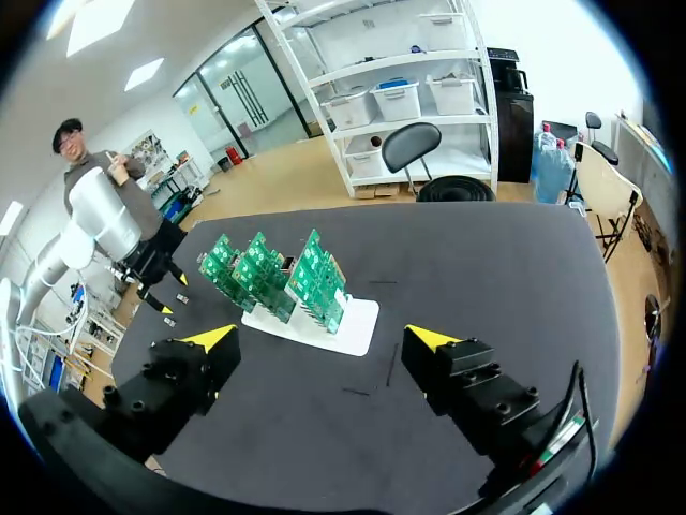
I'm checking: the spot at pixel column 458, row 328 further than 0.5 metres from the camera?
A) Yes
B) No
B) No
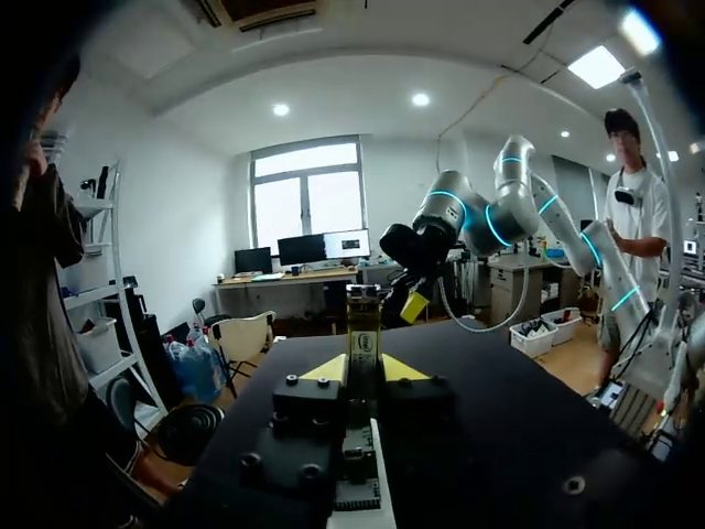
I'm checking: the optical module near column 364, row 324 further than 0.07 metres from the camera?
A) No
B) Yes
B) Yes
